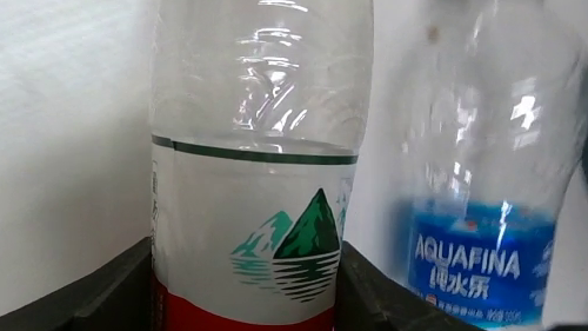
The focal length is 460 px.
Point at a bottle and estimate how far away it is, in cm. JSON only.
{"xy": [264, 66], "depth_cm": 10.6}
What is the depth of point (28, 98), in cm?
16.3
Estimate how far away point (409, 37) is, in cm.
21.3
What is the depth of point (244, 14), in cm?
10.8
